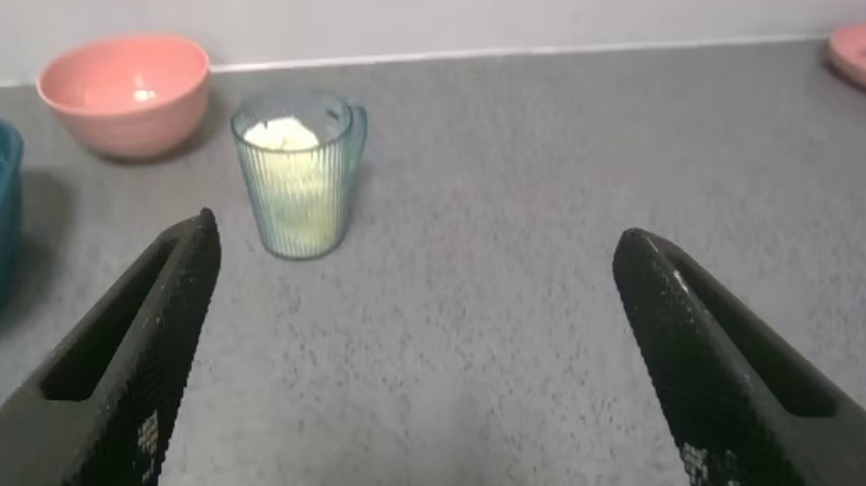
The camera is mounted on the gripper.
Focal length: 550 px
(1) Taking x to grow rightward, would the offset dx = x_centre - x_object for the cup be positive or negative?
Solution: positive
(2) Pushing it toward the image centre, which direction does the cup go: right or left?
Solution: right
